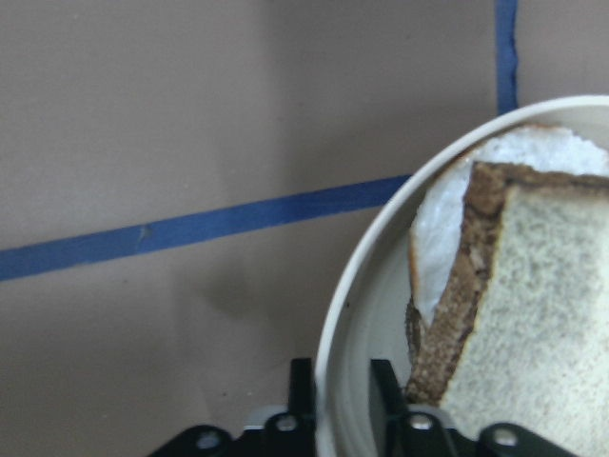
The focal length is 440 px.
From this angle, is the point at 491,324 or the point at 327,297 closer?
the point at 491,324

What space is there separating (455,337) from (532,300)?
0.079 feet

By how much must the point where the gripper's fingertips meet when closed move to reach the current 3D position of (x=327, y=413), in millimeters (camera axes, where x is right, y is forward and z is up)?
(-5, -7, -6)

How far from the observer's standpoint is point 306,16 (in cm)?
14.5

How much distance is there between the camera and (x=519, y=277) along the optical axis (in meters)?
0.12

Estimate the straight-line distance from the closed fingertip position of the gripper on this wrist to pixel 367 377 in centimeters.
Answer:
1.3

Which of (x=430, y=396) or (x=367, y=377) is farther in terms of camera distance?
(x=367, y=377)

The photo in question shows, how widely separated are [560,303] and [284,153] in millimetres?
98

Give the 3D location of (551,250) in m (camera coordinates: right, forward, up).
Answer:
(0.068, 0.122, -0.006)

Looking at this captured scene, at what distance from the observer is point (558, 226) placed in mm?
120

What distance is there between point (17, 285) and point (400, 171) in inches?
5.35

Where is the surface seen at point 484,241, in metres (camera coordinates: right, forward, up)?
(0.049, 0.121, -0.003)

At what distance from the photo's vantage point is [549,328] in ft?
0.43

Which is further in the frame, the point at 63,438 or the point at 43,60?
the point at 63,438

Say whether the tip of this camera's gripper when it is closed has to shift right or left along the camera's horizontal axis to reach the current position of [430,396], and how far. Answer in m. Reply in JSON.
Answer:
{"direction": "right", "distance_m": 0.026}

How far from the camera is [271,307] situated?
16.4 cm

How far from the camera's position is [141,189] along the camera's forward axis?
0.14 m

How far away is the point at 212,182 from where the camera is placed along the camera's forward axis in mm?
150

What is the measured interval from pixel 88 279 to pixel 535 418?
0.505 feet

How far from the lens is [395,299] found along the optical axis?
0.532 ft

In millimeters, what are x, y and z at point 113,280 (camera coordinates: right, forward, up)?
(-65, 149, -17)

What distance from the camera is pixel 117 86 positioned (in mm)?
137

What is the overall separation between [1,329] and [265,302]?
0.286 feet

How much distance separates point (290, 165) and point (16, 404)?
0.409 ft
